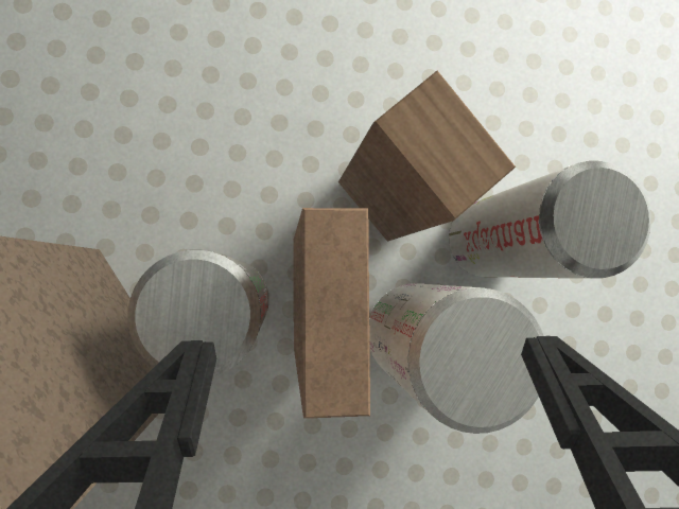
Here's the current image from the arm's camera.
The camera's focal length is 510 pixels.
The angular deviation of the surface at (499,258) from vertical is 0 deg.
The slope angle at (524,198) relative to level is 90 deg.
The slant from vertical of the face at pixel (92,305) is 0 deg.
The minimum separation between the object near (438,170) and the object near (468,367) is 3.1 cm.
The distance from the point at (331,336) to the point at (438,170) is 8.5 cm.
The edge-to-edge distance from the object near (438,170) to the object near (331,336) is 3.1 cm.
